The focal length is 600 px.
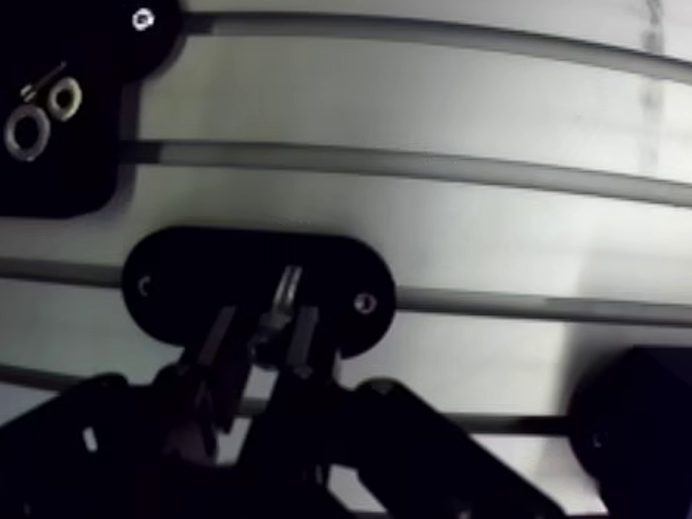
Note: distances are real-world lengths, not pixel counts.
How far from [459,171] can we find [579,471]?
0.139 metres

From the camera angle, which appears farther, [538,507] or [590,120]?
[590,120]

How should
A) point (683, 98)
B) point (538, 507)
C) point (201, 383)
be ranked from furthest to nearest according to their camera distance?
point (683, 98) → point (201, 383) → point (538, 507)

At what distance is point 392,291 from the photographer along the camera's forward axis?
0.213 metres

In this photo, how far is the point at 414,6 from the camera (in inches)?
8.06

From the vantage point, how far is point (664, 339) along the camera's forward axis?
0.221 metres

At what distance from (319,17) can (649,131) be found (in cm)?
13.4

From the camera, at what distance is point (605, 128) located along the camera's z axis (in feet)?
0.680

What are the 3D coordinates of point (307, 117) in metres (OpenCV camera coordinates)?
(-0.014, -0.052, 0.214)

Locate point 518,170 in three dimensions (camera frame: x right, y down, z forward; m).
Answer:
(0.065, -0.034, 0.219)

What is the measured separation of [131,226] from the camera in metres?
0.225

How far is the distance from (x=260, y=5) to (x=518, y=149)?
0.111m

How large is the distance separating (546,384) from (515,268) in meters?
0.051

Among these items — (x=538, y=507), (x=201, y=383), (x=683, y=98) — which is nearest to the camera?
(x=538, y=507)

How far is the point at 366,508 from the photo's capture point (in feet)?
0.786

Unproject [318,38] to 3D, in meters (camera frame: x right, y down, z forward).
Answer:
(-0.011, -0.081, 0.209)

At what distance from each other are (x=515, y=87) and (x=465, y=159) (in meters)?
0.033

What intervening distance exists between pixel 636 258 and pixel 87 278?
0.737 feet

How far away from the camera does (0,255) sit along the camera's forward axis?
231mm

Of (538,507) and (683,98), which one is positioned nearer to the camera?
(538,507)

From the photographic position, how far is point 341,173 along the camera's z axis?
219mm

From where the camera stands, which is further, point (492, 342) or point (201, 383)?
point (492, 342)

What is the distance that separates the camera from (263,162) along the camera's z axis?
0.224m
